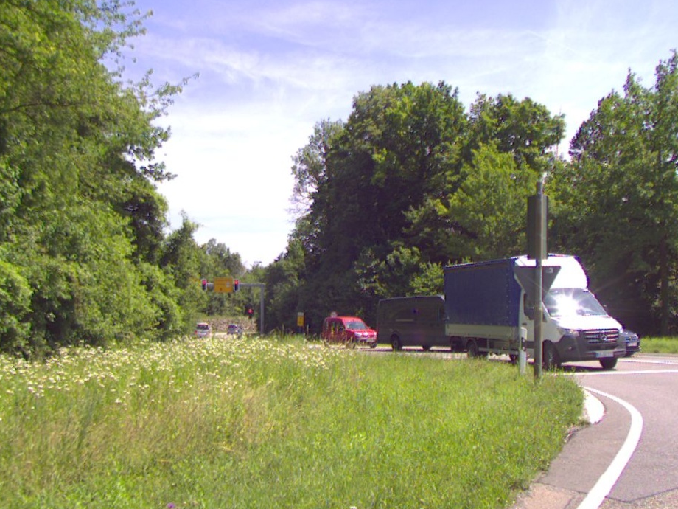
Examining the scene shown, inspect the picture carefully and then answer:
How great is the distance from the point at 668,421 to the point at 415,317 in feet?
81.0

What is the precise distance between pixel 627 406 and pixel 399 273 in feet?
172

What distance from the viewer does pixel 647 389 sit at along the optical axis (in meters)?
14.5

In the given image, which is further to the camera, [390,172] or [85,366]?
[390,172]

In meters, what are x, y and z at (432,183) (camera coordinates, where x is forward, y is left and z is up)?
(67.90, -8.18, 6.04)

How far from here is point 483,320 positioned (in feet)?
78.2

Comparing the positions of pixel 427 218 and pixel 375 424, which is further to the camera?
pixel 427 218

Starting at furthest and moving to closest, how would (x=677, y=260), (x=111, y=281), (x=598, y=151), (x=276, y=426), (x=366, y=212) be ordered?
1. (x=366, y=212)
2. (x=598, y=151)
3. (x=677, y=260)
4. (x=111, y=281)
5. (x=276, y=426)

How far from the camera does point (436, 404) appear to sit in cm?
1168

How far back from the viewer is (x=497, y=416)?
8.62 meters

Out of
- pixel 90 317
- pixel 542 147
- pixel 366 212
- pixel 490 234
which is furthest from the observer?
pixel 366 212

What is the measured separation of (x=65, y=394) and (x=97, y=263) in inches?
408

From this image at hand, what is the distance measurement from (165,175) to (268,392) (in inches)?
649

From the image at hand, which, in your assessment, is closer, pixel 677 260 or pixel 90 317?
pixel 90 317

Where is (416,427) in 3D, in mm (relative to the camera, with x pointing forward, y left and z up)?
(9011, -924, -2040)

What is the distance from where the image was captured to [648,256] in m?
51.9

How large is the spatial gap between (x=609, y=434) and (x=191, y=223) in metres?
23.6

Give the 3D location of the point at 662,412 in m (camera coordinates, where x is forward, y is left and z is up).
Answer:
(11.05, -4.60, -2.21)

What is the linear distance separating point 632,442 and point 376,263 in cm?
5749

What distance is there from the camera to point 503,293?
74.3ft

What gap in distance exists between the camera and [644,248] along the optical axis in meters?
44.3

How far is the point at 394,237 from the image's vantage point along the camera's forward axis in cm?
6877

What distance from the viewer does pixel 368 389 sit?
1351 cm
